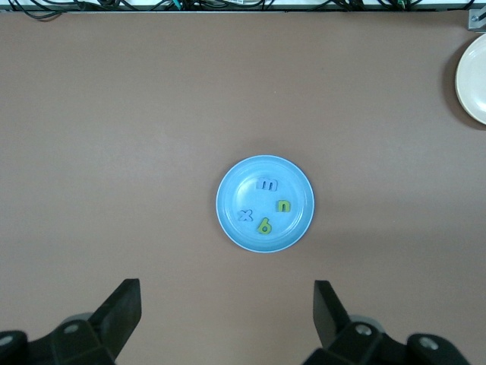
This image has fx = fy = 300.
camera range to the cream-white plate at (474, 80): 605mm
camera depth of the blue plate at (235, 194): 620mm
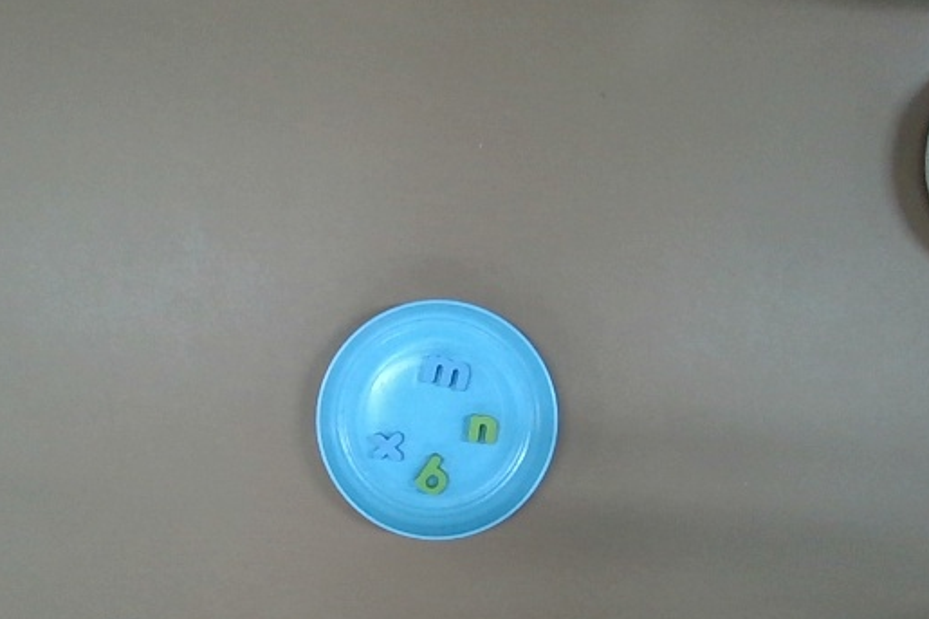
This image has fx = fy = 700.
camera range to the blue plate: 597mm
